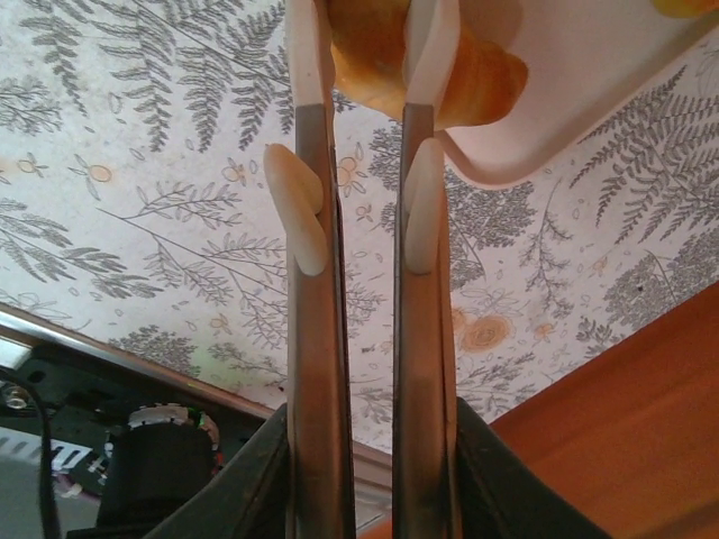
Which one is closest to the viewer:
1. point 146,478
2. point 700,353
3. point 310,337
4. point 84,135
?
point 310,337

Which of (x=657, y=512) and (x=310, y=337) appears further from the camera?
(x=657, y=512)

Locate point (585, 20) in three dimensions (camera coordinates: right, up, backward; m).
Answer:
(0.100, 0.112, -0.192)

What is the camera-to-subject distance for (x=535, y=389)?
0.40 metres

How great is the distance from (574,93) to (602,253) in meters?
0.13

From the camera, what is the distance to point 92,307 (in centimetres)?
23.5

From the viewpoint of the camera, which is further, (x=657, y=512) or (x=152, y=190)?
(x=657, y=512)

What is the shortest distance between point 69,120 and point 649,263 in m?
0.36

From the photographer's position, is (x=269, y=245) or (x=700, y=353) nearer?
(x=269, y=245)

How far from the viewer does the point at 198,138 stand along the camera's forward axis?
19.1cm

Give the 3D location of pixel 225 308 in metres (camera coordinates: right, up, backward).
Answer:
(-0.080, -0.020, -0.256)

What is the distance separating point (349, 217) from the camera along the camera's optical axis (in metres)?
0.23

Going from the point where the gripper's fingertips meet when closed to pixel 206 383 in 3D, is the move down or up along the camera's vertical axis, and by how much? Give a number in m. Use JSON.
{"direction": "down", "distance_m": 0.042}

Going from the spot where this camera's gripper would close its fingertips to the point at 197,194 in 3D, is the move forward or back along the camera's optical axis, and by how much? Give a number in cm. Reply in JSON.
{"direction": "forward", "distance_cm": 11.2}

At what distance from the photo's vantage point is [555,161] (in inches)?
9.47

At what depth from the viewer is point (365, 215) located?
0.775ft

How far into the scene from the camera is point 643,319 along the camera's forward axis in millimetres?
363

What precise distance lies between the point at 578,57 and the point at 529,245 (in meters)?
0.11

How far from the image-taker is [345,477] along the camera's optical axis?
0.07 meters

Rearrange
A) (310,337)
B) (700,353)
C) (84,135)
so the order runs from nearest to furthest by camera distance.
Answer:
1. (310,337)
2. (84,135)
3. (700,353)

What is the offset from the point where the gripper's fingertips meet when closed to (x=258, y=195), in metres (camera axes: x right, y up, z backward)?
(-0.052, 0.070, -0.119)

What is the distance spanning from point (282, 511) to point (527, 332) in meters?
0.30

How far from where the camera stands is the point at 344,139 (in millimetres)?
206

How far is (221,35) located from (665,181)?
26.5cm

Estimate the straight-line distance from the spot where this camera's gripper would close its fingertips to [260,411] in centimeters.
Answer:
25.4

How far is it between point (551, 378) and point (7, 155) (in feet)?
1.34

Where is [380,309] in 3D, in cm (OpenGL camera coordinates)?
(1.2, -2.3, -28.6)
